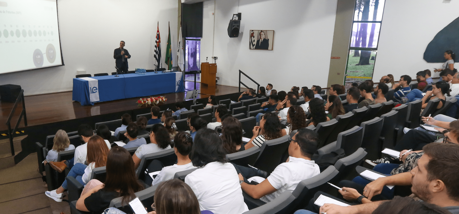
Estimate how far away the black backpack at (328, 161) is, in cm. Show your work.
Endpoints: (317, 165), (343, 150)
Physical size ≈ 28.0 cm
Size in pixels = √((343 - 317)² + (165 - 150)²) = 30 px
Focal length ≈ 290 px
Distance = focal length × physical size / size in pixels = 290 × 28.0 / 30 = 270.7 cm
